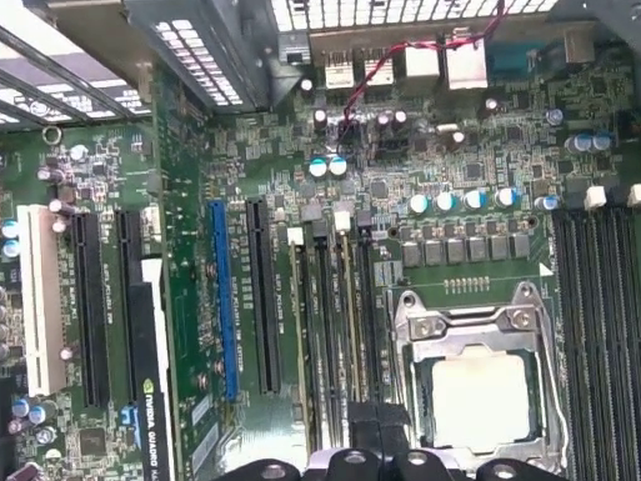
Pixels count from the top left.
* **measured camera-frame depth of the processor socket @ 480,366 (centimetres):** 22.4
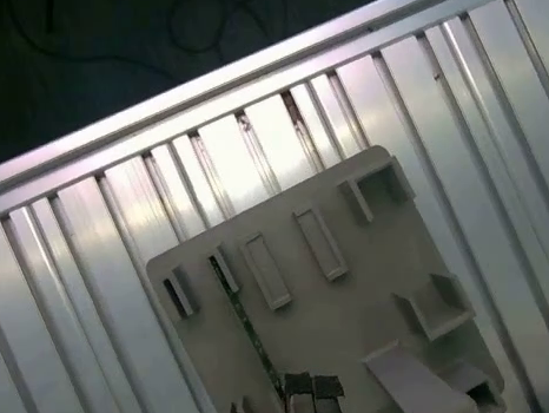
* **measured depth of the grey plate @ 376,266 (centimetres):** 35.6
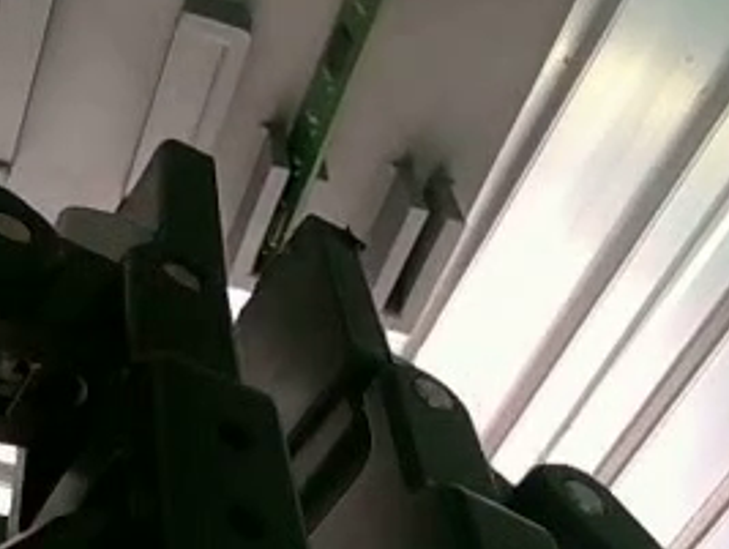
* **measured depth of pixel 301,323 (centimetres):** 14.7
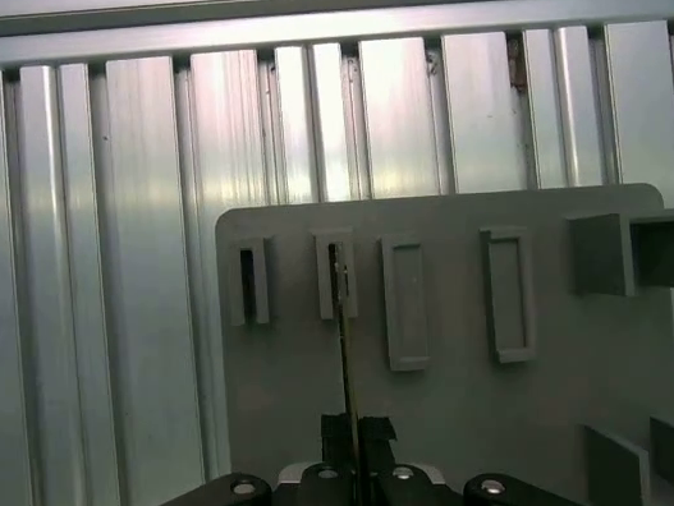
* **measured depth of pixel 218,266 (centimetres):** 22.3
